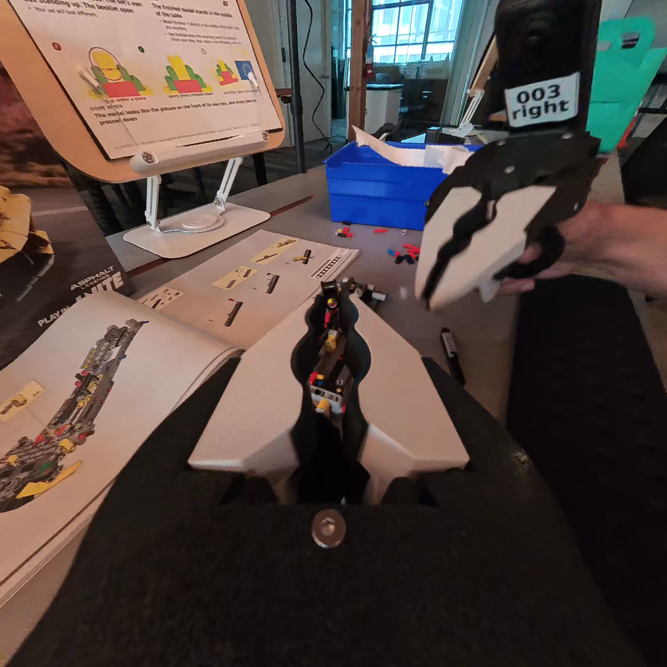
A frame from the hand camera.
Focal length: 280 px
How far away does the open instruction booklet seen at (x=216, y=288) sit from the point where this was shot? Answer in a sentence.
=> Along the camera's viewing axis, the open instruction booklet seen at (x=216, y=288) is 36.1 centimetres out.
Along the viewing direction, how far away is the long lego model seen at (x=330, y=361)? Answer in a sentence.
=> From the lens, the long lego model seen at (x=330, y=361) is about 26.3 centimetres away.
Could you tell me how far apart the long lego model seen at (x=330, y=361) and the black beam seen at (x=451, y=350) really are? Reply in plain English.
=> Straight-line distance, the long lego model seen at (x=330, y=361) to the black beam seen at (x=451, y=350): 11.5 centimetres.
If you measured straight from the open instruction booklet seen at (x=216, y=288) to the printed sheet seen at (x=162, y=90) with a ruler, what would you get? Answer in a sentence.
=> The open instruction booklet seen at (x=216, y=288) and the printed sheet seen at (x=162, y=90) are 25.7 centimetres apart.
